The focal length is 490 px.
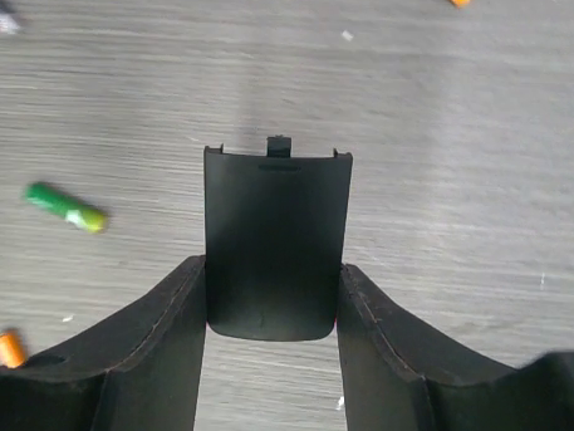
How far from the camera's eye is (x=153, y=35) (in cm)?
24.2

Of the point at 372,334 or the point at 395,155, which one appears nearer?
the point at 372,334

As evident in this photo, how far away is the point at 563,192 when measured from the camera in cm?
24.8

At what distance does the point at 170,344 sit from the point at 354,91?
0.590 ft

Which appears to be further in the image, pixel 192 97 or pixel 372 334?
pixel 192 97

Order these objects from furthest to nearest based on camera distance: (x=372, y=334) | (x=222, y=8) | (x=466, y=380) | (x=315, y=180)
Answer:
(x=222, y=8) > (x=315, y=180) > (x=372, y=334) > (x=466, y=380)

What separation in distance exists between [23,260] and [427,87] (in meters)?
0.231

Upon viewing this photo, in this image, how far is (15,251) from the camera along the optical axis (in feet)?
0.866

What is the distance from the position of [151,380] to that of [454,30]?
219 millimetres

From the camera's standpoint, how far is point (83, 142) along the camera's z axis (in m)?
0.252

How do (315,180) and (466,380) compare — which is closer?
(466,380)

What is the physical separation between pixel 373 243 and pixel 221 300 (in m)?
0.133

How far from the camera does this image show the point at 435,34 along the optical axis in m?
0.237

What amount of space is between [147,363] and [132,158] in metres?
0.189

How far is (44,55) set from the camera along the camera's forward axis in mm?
246

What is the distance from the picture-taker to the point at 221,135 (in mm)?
249

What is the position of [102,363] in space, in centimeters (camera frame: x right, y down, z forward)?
(-2.8, 2.2, 7.3)

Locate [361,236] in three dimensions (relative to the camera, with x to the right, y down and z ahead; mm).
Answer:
(38, 11, 255)

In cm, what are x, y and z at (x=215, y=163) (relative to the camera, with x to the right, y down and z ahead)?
(-1.8, -1.3, 12.5)

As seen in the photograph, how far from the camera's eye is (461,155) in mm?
247

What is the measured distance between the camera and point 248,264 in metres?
0.135

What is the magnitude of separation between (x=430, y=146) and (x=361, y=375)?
168mm

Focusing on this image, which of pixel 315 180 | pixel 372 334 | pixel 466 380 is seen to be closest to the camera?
pixel 466 380
